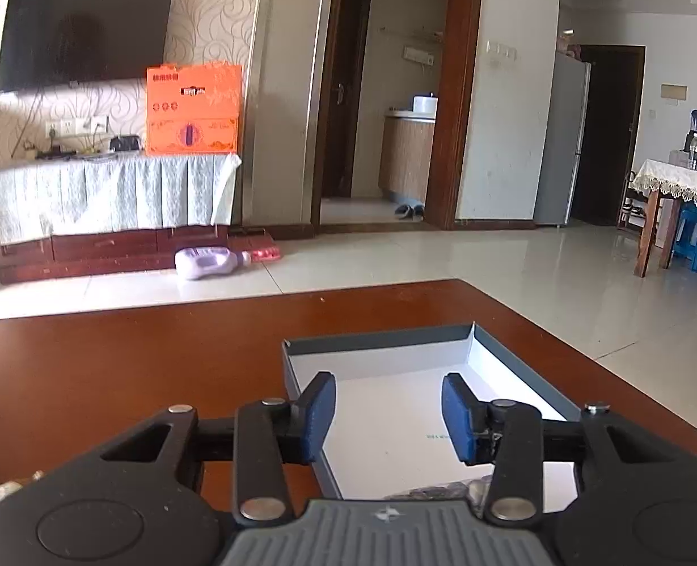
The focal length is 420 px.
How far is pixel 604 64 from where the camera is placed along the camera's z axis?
3595 millimetres

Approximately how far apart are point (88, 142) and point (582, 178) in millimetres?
4502

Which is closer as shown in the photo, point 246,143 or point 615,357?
point 615,357

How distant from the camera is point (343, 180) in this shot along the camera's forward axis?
384.7 centimetres

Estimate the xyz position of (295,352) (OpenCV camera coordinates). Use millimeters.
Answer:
(-42, 54, 326)

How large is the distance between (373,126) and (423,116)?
0.664m

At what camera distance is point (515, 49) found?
8.554ft

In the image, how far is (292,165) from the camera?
235.9cm

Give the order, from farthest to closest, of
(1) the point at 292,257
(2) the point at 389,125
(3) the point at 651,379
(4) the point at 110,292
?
(2) the point at 389,125
(1) the point at 292,257
(4) the point at 110,292
(3) the point at 651,379

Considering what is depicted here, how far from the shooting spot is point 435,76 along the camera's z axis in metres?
3.756

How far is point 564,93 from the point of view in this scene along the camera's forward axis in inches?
113.93

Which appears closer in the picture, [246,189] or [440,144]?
[246,189]

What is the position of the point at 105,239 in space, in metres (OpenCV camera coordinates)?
(-1.141, -0.199, 1.734)

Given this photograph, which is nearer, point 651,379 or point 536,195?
point 651,379

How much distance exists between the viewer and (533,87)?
277.2cm

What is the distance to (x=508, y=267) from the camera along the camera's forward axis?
7.487ft

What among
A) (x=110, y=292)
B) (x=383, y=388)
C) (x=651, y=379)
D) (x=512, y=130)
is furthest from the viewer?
(x=512, y=130)

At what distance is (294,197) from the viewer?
2.436m

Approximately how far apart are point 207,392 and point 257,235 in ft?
6.762

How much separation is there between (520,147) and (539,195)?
48.0 cm

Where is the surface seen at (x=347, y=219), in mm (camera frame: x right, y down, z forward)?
(-7, -451, 3007)

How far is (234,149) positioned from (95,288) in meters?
0.889

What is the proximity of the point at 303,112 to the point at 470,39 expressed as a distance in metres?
1.302
